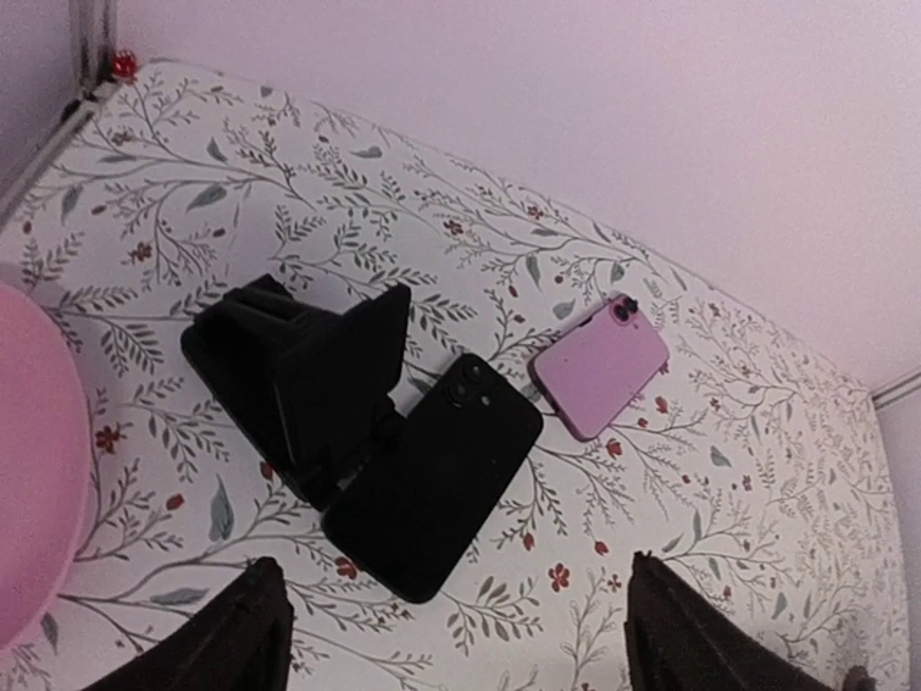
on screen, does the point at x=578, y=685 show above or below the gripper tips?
below
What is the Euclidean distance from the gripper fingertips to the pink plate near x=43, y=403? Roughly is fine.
21cm
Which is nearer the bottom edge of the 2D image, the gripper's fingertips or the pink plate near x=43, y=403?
the gripper's fingertips
